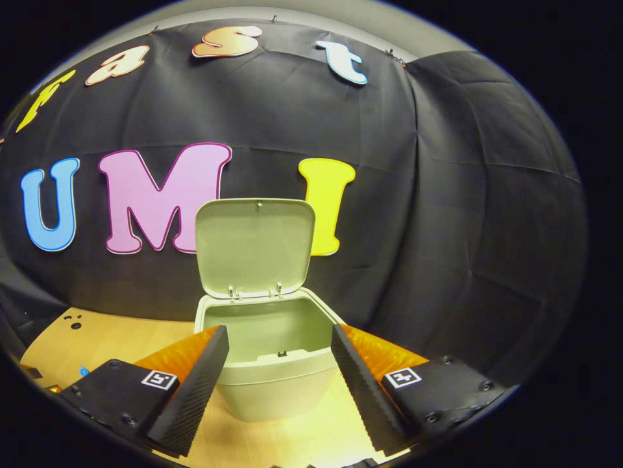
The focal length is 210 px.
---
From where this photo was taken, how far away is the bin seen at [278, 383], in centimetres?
It's roughly 18.5 cm from the lens.

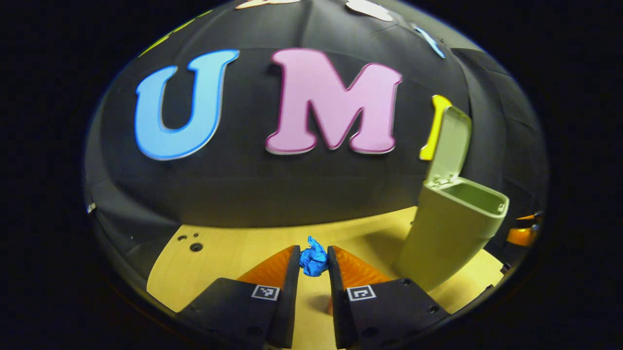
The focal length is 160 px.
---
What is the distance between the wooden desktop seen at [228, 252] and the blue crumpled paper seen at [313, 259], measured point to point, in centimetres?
Looks like 41.6 cm.

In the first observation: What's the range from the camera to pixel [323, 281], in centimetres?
Maybe 64.5 cm.

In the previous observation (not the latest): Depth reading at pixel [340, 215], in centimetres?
The depth is 57.7 cm.

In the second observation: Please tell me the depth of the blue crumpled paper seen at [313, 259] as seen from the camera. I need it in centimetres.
11.6 cm.

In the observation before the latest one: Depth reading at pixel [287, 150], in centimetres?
Its depth is about 46.6 cm.

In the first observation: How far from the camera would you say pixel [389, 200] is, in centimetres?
It's about 62.2 cm away.

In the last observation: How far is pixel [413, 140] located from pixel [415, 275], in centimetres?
Close to 45.1 cm.

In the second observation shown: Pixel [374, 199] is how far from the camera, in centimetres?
50.8 cm, roughly.

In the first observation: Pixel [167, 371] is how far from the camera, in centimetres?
Somewhere near 6.1 cm.

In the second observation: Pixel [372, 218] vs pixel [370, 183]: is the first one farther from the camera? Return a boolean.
True

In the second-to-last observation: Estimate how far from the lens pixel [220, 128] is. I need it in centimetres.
The depth is 39.3 cm.

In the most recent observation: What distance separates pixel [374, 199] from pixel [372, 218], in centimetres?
My estimate is 16.1 cm.

